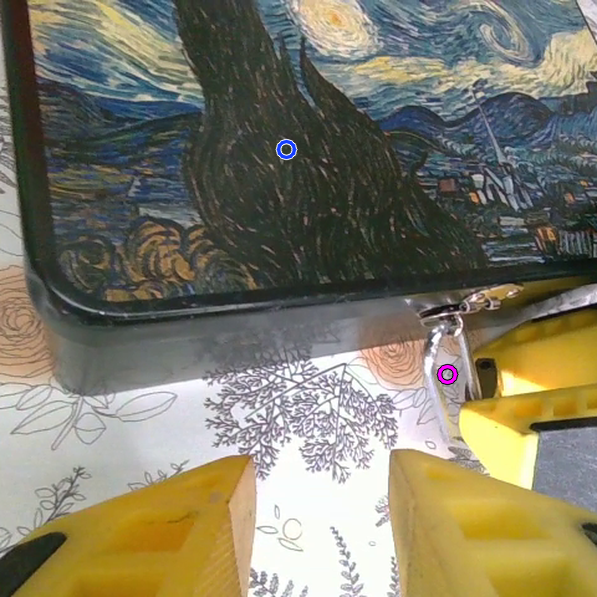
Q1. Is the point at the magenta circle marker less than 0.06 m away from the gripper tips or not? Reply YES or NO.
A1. NO

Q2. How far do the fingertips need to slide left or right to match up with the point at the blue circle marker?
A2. The lateral shift required before the jaws line up with the point at the blue circle marker is 0.009 m to the left.

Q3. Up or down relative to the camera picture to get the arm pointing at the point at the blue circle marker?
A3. To be aimed dead at the point at the blue circle marker, I should move in my camera view up.

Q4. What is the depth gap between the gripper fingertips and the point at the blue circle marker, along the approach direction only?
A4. The remaining forward travel before the fingers are even with the point at the blue circle marker is 0.059 m.

